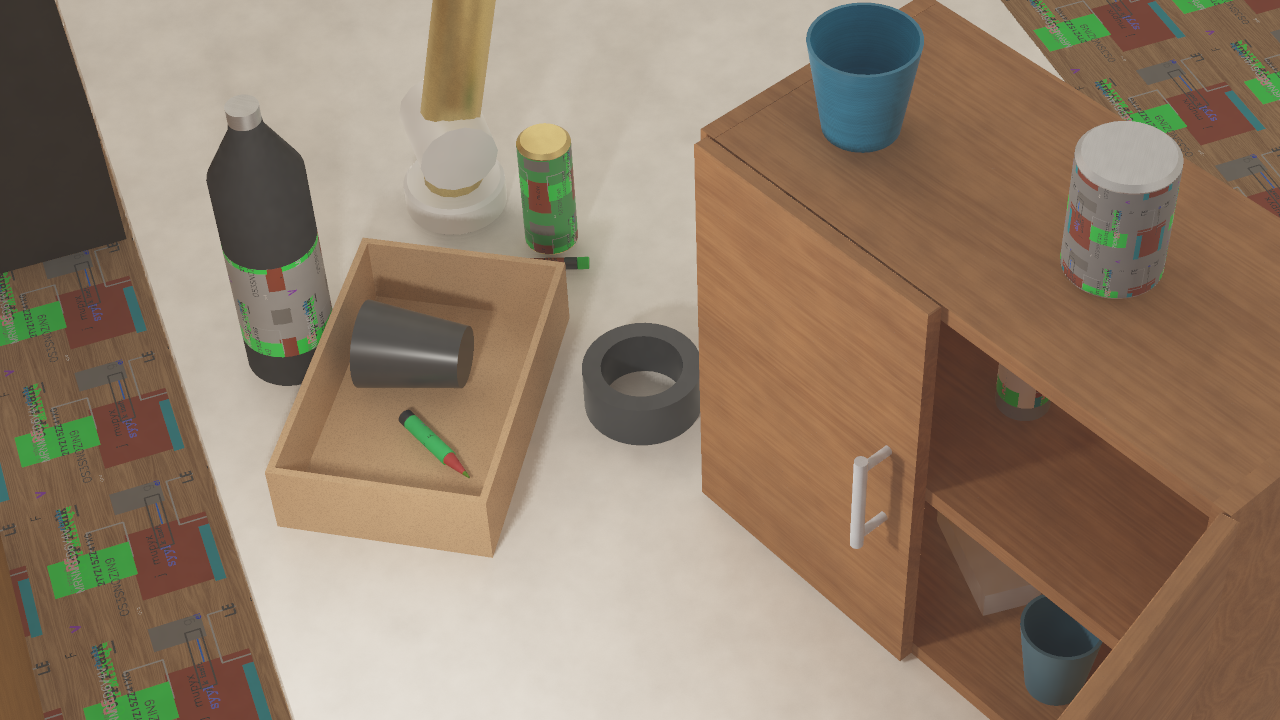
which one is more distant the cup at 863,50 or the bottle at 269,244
the bottle

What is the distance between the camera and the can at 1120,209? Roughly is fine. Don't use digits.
one hundred fifty-eight centimetres

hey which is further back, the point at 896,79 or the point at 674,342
the point at 674,342

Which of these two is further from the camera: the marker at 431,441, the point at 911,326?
the marker at 431,441

